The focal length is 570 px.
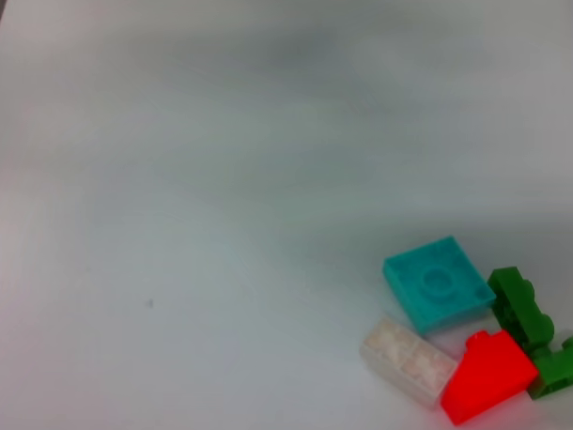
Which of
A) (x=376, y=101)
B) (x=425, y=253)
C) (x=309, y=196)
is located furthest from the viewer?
(x=376, y=101)

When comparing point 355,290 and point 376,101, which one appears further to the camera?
point 376,101

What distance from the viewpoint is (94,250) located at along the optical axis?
24.5 centimetres

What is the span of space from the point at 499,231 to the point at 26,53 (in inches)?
10.64

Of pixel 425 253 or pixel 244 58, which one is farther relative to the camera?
pixel 244 58

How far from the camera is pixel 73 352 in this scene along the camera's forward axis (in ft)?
0.71

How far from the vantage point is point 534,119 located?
294mm

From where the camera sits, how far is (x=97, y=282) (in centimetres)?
23.5

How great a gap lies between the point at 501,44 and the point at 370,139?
0.367 ft

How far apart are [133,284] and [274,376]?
0.07 meters

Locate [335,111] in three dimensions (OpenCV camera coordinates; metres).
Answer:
(0.026, -0.054, 0.299)

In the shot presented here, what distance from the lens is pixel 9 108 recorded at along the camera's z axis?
0.981ft

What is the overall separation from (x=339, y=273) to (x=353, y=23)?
7.02 inches

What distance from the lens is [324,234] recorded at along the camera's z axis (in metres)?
0.25

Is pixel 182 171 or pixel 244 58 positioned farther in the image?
pixel 244 58

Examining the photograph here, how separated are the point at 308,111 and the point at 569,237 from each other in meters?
0.14

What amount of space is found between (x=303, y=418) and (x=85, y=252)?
0.380 ft

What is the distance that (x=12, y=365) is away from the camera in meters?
0.21

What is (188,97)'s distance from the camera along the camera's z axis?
30.5cm

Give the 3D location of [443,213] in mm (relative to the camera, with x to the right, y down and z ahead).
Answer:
(71, -1, 257)

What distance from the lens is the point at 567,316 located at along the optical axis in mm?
226

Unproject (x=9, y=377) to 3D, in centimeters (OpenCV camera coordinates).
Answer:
(-10.1, 6.0, 21.0)

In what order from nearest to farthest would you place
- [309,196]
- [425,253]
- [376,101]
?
[425,253] → [309,196] → [376,101]
